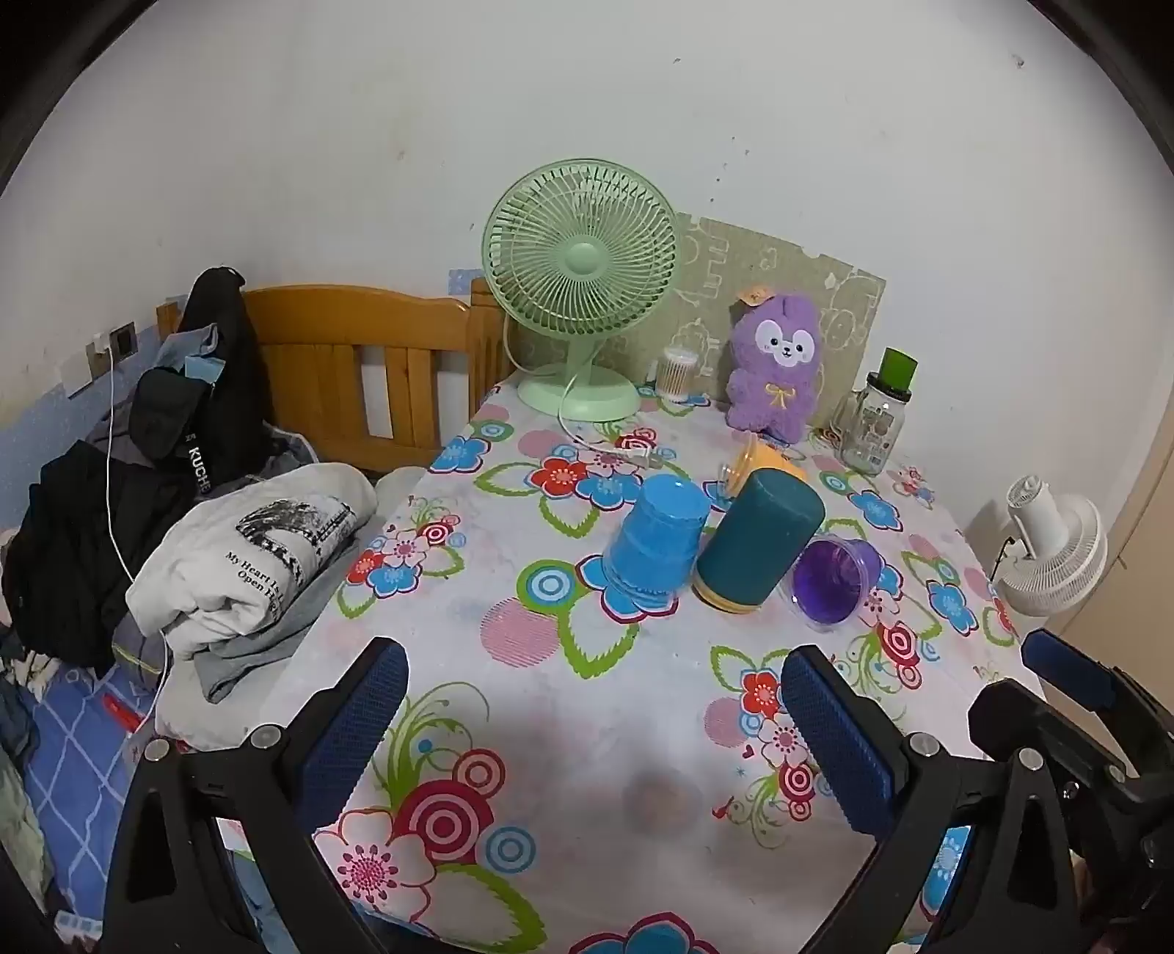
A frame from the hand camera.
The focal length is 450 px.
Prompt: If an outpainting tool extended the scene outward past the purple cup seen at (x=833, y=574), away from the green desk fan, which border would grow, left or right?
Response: right

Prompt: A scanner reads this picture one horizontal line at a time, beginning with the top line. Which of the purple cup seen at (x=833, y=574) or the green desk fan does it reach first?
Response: the green desk fan

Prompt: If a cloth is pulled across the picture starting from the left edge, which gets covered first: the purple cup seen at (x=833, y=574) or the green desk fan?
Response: the green desk fan

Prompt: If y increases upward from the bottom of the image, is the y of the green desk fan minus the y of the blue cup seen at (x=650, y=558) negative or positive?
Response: positive

